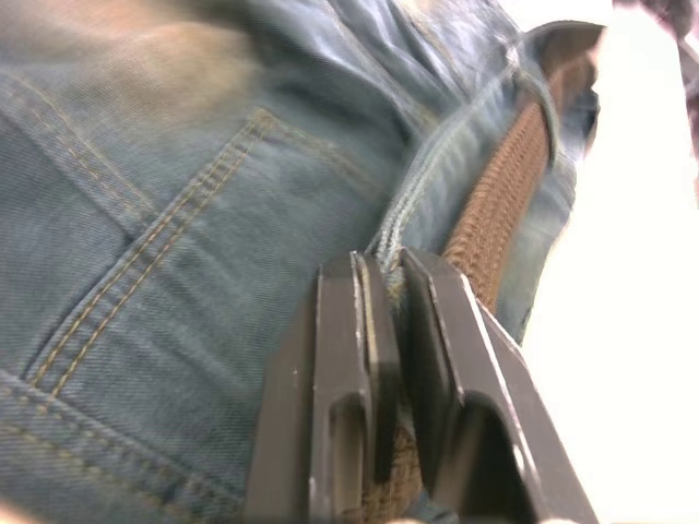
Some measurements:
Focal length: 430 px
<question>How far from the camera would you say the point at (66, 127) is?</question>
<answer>Roughly 12.0 cm.</answer>
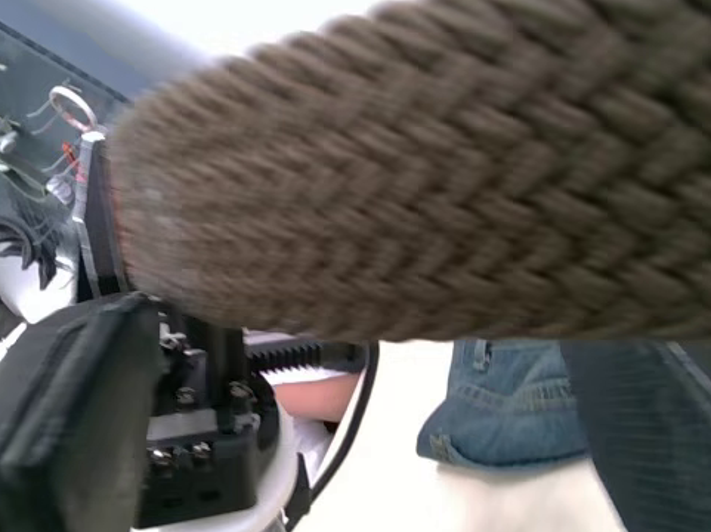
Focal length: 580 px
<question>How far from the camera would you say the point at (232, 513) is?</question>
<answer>Roughly 16.2 cm.</answer>
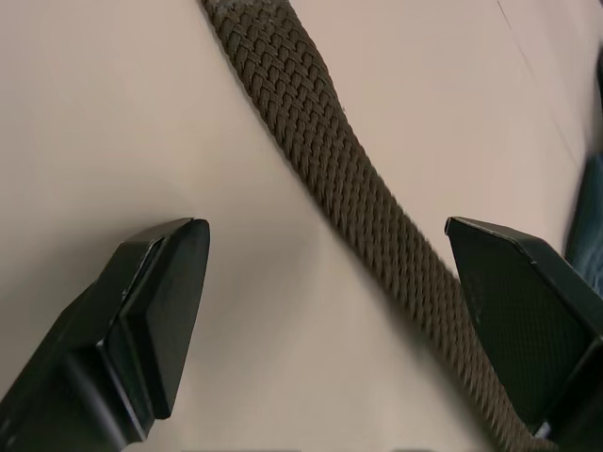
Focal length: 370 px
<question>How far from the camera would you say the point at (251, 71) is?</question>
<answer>Roughly 11.3 cm.</answer>
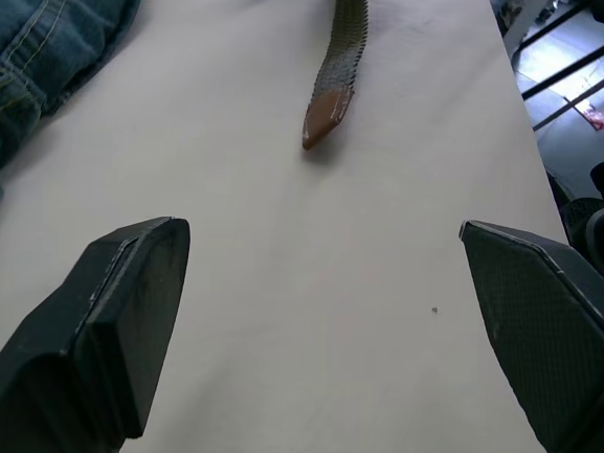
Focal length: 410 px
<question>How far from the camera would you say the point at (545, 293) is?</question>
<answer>Roughly 6.9 cm.</answer>
